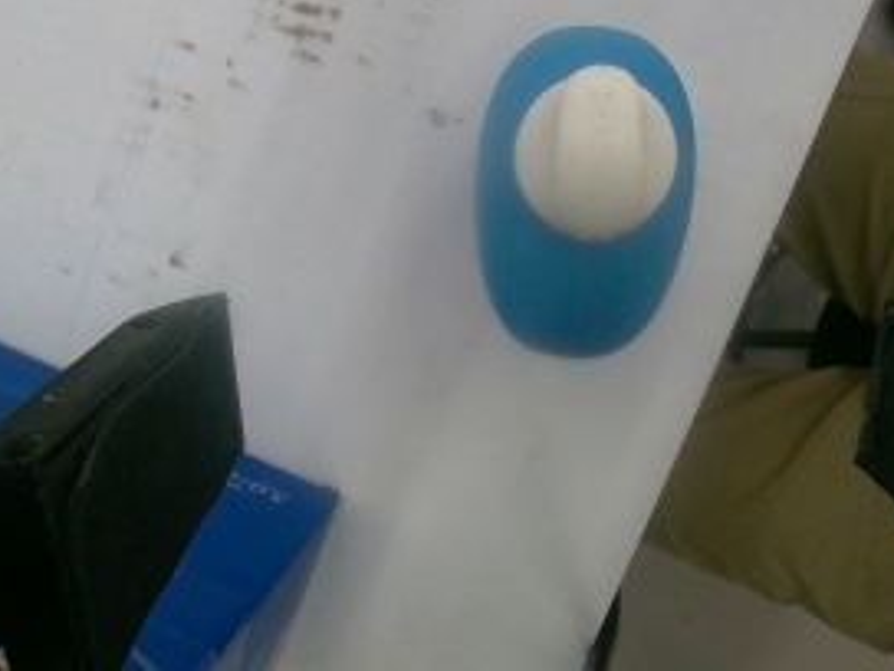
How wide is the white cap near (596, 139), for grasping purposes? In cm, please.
3.2 cm
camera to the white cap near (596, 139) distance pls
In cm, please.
13.6 cm
